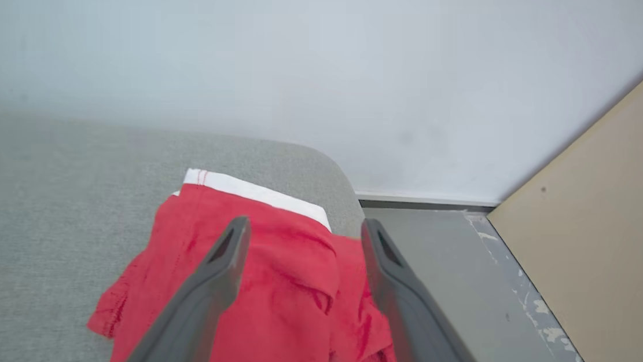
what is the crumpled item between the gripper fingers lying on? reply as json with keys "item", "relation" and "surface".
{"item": "red cloth", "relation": "on", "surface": "grey rounded-corner surface"}

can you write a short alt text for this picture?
a robot gripper reaches over a crumpled red cloth with a white band on a grey surface.

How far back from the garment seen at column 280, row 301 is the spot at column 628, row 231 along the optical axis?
50.0 cm behind.

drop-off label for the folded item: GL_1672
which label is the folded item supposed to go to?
label GL_1672

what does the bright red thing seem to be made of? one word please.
fabric

